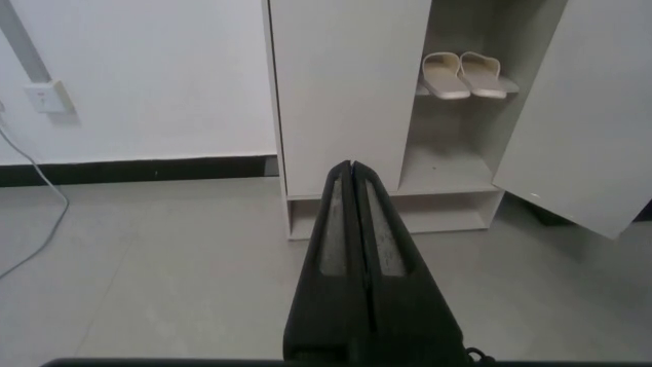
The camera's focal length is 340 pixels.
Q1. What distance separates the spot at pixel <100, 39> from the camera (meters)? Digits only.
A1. 0.678

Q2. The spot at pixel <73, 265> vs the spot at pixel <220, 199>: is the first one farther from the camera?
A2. no

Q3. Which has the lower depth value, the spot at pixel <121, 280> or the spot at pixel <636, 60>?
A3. spot at pixel <636, 60>

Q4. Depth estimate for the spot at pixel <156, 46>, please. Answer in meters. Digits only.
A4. 0.695

